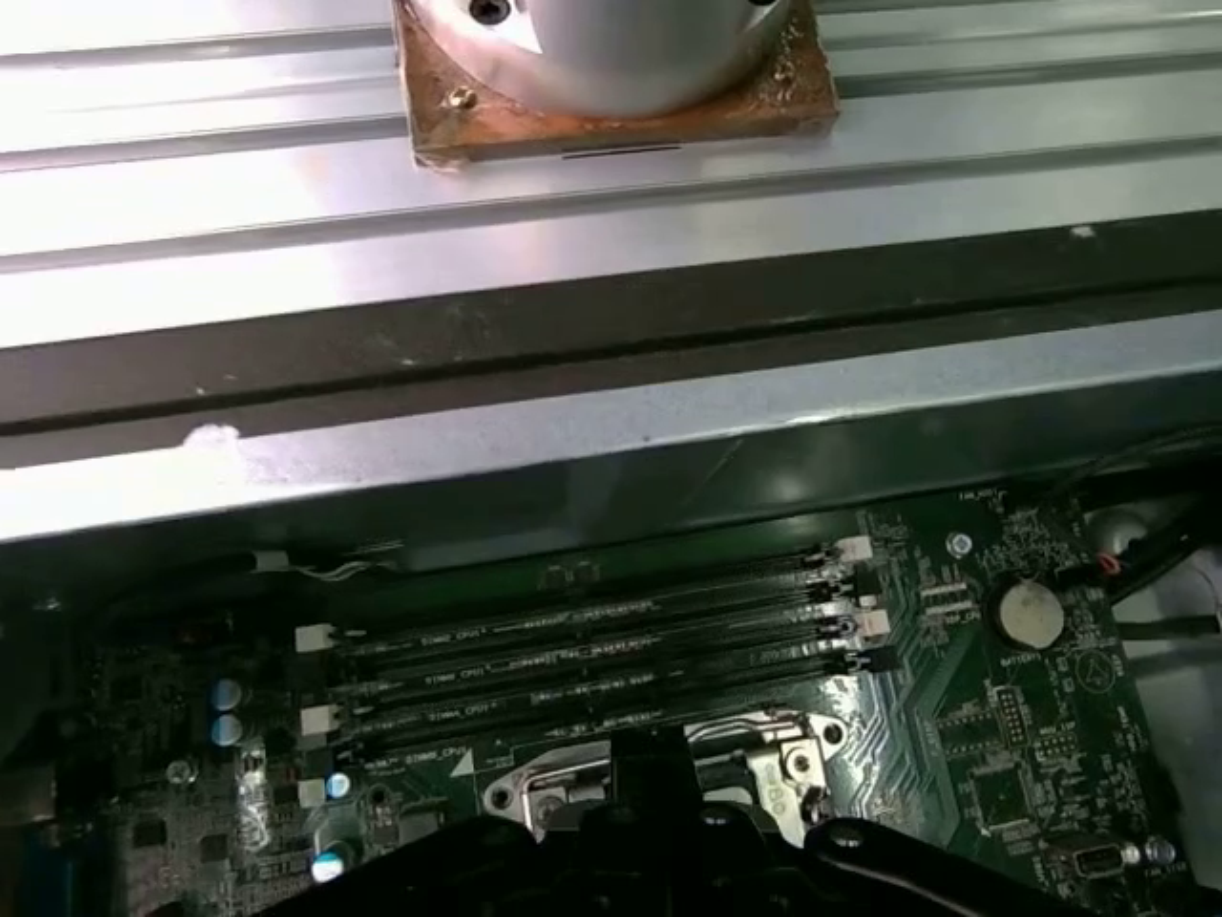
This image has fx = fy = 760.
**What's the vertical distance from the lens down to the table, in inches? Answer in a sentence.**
The camera is at 9.4 inches.

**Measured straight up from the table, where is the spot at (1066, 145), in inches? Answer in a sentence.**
It's 0.0 inches up.

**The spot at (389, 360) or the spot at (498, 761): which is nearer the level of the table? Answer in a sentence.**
It's the spot at (498, 761).

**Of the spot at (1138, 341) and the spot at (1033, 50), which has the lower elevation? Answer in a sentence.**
It's the spot at (1033, 50).

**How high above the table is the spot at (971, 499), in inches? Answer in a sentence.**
It's 0.7 inches up.

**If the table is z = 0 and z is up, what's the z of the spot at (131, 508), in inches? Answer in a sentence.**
Its height is 6.6 inches.

